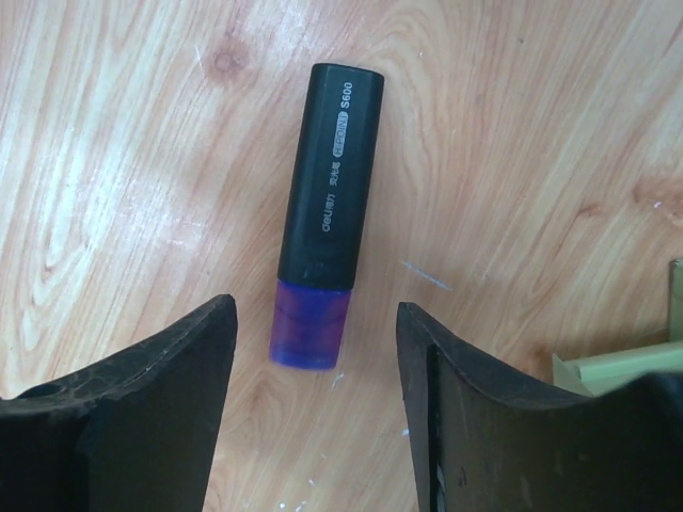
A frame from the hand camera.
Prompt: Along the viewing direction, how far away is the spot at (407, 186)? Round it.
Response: About 7 inches from the camera.

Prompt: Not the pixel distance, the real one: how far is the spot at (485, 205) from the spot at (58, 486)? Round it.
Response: It's about 6 inches.

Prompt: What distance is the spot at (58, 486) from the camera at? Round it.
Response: Approximately 2 inches.

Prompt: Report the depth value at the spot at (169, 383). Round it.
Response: Close to 4 inches.

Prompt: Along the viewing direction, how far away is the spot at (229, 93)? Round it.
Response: The spot at (229, 93) sits about 6 inches away.

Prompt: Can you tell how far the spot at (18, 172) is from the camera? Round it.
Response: It's roughly 6 inches from the lens.

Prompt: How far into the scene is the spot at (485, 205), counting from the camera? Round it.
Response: That's 7 inches.

